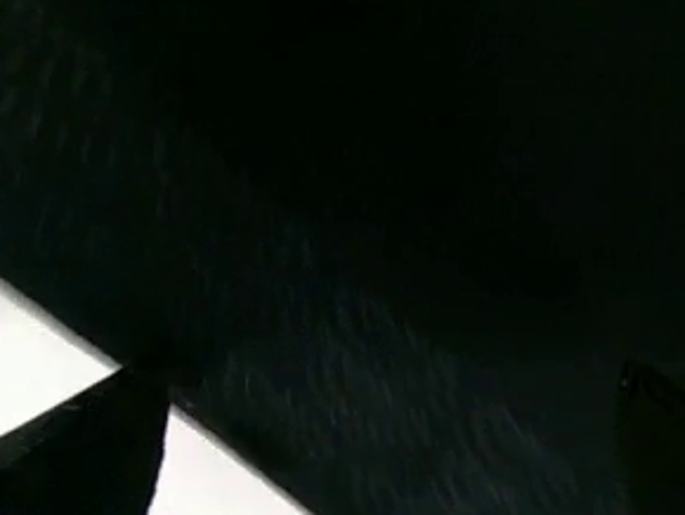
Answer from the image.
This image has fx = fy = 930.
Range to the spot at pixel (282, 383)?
Roughly 16.3cm from the viewpoint.
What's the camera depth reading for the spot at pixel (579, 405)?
16.4cm from the camera.
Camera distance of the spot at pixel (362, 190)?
Its depth is about 13.2cm.
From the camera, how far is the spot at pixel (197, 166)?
Maybe 13.1cm.
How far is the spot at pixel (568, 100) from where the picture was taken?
Approximately 11.9cm.
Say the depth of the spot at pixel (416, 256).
14.1cm, roughly.
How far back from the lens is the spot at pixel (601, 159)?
I'd say 12.6cm.
